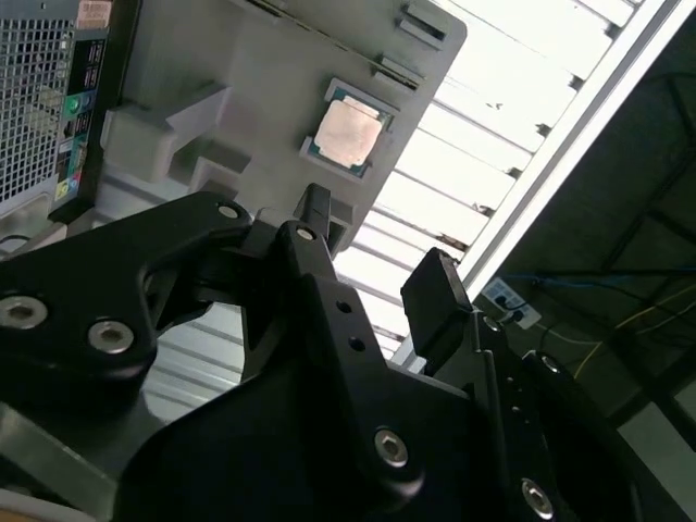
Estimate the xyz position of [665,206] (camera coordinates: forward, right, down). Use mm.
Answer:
(1219, 913, -151)

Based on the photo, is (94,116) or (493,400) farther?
(94,116)

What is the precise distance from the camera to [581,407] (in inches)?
3.91

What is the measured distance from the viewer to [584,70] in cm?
32.4

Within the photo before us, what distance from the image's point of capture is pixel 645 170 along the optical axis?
46.17 inches

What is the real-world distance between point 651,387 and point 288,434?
1507 mm

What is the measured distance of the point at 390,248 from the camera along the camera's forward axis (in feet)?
1.310

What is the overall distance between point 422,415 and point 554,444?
37mm

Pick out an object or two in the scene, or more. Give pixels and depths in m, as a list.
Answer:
- tray (196, 65): 0.319 m
- cpu (348, 136): 0.329 m

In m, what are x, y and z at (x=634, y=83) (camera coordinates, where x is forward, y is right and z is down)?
(0.325, 0.220, -0.134)

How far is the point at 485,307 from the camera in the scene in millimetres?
1389

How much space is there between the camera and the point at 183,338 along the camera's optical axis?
1.492ft

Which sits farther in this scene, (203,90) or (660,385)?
(660,385)

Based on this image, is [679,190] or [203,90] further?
[679,190]

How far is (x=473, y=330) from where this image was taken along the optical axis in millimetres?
113

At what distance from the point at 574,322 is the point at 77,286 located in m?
1.580

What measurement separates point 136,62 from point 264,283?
0.294m

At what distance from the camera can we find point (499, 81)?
329 millimetres
